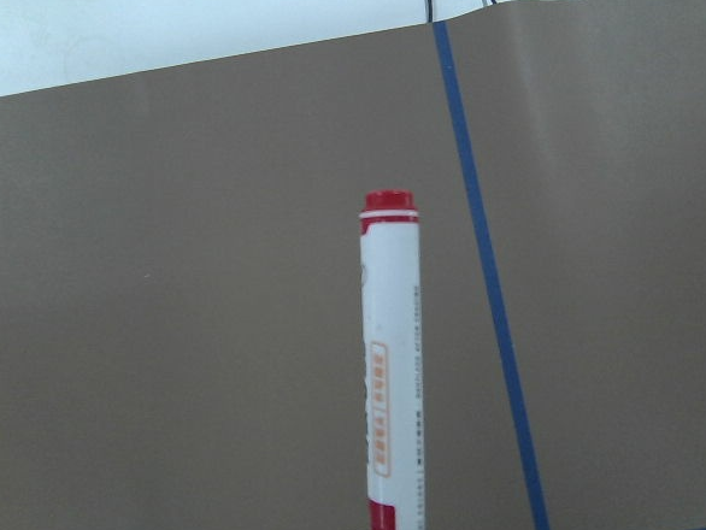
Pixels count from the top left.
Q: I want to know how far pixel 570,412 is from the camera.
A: 392 millimeters
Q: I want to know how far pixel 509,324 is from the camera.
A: 400 millimeters
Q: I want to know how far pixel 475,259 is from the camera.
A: 406 millimeters
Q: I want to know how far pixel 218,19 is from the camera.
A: 484 millimeters
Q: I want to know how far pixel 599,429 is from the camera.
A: 390 millimeters
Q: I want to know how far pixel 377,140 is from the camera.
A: 418 millimeters
